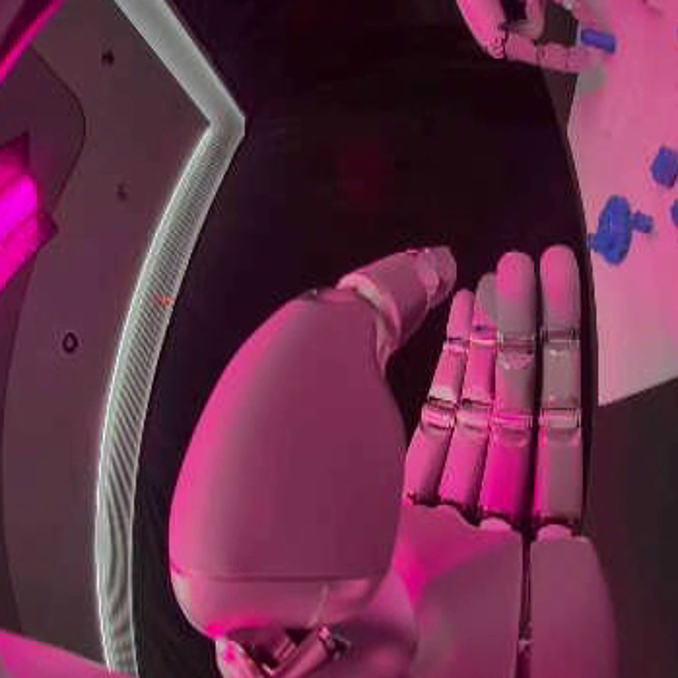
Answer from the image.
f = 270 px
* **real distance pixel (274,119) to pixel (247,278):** 921 mm
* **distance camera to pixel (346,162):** 970 mm
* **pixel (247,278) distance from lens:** 1143 mm
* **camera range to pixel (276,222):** 1122 mm
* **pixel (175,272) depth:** 1510 mm
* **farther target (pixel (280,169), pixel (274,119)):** pixel (274,119)
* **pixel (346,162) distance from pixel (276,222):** 368 mm
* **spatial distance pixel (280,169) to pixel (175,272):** 861 mm
